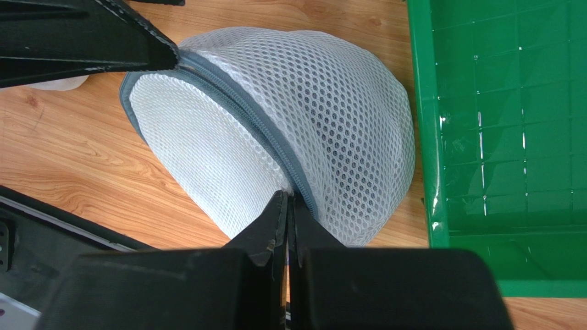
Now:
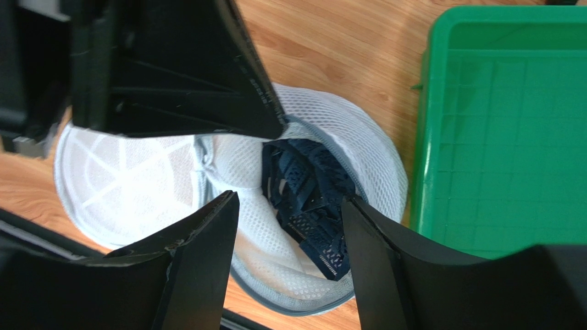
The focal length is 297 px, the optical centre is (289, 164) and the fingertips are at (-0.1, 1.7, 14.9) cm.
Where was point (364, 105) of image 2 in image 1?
[353, 37]
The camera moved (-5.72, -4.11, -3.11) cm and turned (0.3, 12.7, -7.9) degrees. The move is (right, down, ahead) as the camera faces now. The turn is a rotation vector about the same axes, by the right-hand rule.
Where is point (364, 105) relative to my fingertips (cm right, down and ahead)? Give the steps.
Same point in image 1: (353, 37)
Lens distortion: small
Without the rotation = (353, 37) rotated by (-0.3, -12.7, 7.9) degrees = (302, 48)
Shift in x = 302 - 364 = -62 px
Pixels from centre = 302 - 289 = 13 px
Depth = (focal length * move right - pixels from centre * move ahead) / shift = (297 * (-5.72) - 13 * (-3.11)) / (-62) = (-1698.84 - (-40.43)) / (-62) = -1658.41 / (-62) = 26.7 cm
Right of the camera = (x - centre x) * depth / focal length = (364 - 289) * 26.7 / 297 = 6.7 cm
Down from the camera = (y - centre y) * depth / focal length = (105 - 164) * 26.7 / 297 = -5.3 cm
Offset = (right, down, depth) - fingertips = (6.7, -5.3, 26.7) - (-0.1, 1.7, 14.9) = (6.8, -7.0, 11.8) cm
Is that point where the fingertips would close? no
